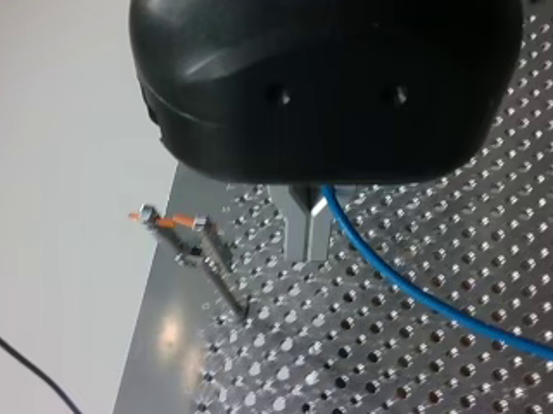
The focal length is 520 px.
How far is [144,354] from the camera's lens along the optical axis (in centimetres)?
37.1

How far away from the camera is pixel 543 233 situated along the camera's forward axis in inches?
14.96

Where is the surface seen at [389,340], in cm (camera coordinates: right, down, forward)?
(7.7, 9.2, 35.8)

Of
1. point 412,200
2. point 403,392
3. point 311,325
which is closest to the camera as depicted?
point 403,392

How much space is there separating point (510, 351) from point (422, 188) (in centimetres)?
13.1

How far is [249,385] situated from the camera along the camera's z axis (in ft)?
1.164

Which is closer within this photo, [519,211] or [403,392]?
[403,392]

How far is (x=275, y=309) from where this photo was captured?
375mm

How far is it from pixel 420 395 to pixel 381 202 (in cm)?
14.2

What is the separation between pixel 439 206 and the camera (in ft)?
1.305

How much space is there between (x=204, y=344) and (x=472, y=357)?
0.597ft

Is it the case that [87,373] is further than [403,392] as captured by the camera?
Yes

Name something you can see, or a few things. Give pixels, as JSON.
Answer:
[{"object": "orange clip", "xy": [180, 221]}, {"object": "blue cable", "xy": [431, 306]}]

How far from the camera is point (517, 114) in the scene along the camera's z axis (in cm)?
42.5

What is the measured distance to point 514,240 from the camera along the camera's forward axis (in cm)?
37.9

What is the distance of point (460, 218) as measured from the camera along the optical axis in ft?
1.285

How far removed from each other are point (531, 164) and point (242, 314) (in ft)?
0.807

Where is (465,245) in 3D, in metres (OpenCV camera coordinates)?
(0.137, 0.028, 0.382)
